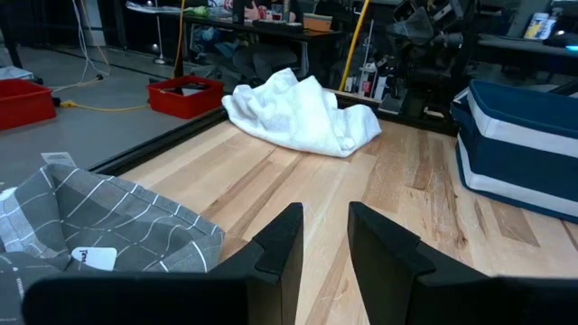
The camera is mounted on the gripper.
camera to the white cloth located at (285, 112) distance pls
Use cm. 55.8 cm
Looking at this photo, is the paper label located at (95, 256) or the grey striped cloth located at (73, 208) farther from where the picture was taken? the grey striped cloth
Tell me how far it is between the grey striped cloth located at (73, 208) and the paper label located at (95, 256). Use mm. 90 mm
